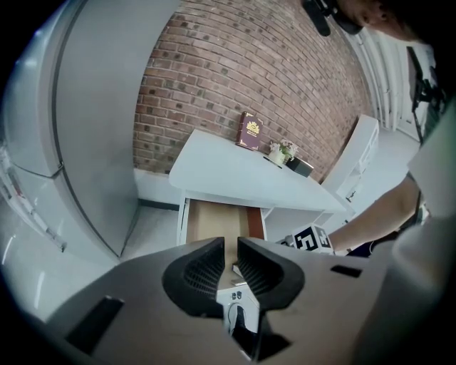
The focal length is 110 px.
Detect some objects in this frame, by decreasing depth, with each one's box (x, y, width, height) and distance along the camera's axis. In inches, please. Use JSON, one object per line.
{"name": "black box", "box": [286, 157, 28, 21], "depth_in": 28.3}
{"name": "white flower pot", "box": [269, 150, 17, 15], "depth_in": 27.8}
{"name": "dark red book", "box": [236, 112, 28, 38], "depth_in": 25.0}

